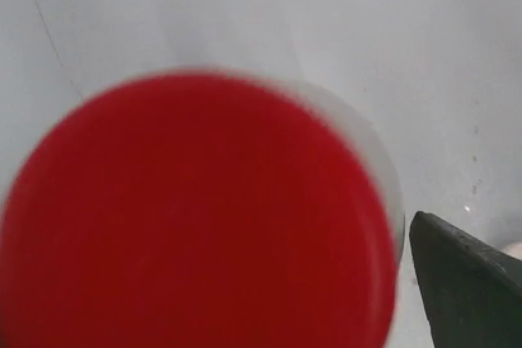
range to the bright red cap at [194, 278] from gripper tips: 79 mm
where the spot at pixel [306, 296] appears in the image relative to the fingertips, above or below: below
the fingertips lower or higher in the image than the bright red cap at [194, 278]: higher
